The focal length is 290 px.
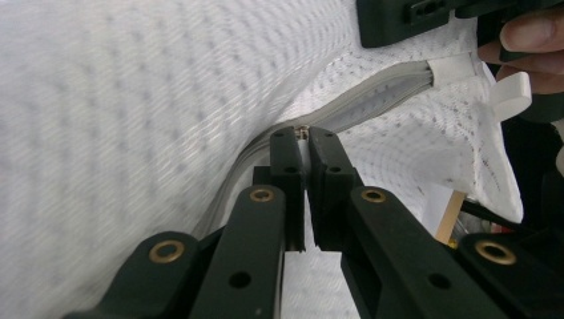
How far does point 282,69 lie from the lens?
114mm

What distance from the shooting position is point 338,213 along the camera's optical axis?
0.274 feet

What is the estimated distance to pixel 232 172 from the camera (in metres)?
0.10

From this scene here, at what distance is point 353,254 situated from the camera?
7.5 centimetres

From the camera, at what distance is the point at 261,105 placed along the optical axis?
0.349ft

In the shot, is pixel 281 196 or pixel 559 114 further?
pixel 559 114

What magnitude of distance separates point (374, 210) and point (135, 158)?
0.239 ft

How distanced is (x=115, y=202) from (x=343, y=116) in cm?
9.1

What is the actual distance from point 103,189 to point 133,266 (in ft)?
0.14

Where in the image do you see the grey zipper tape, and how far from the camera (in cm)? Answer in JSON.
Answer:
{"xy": [373, 100], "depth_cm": 12.6}

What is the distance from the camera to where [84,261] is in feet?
0.27

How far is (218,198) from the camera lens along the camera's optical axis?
9.5 cm

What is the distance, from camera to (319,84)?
0.12 m

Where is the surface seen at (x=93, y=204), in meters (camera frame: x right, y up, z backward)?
(-0.055, -0.013, -0.084)

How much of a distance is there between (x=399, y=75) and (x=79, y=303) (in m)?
0.15

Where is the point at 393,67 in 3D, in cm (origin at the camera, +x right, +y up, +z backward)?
(5.1, 4.2, -13.1)

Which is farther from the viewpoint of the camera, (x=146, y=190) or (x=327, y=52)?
(x=327, y=52)

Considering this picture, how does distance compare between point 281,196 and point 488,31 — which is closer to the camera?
point 281,196
